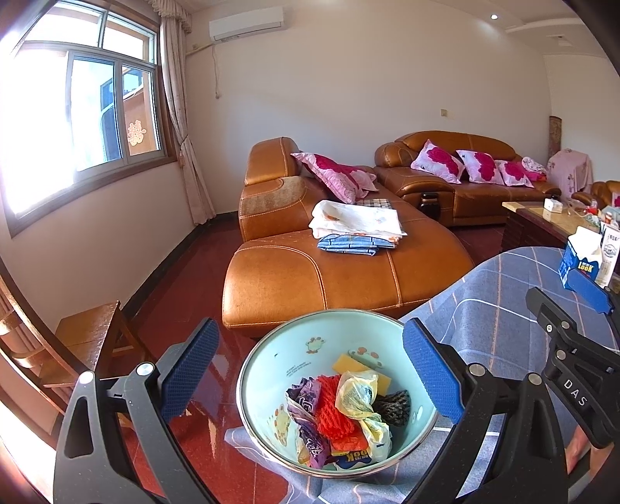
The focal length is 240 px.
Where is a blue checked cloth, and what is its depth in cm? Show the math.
Position in the image: (345, 244)
Edges: (319, 241), (393, 248)
Span in the image = sqrt((393 - 319)^2 + (248 - 241)^2) = 74 px
Actual span: about 28.7 cm
Depth = focal length * actual span / span in the image = 240 * 28.7 / 74 = 93.1 cm
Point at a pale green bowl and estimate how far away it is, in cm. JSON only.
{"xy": [304, 347], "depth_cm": 32.8}
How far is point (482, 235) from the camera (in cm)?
165.9
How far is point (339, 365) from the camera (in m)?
0.32
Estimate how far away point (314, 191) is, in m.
1.24
